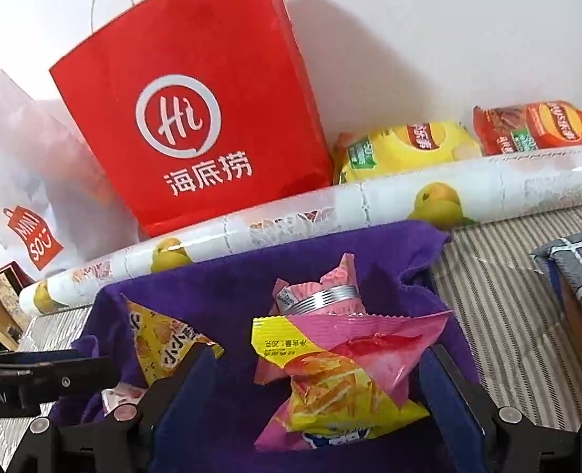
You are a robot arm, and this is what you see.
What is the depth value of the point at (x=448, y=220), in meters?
0.250 meters
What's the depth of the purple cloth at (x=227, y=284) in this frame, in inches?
11.4 inches
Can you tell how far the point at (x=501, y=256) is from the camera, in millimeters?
239 millimeters
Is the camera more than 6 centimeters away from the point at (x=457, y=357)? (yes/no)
Yes
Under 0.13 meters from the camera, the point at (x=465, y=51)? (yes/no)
No
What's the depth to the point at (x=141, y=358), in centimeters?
22.7 centimeters
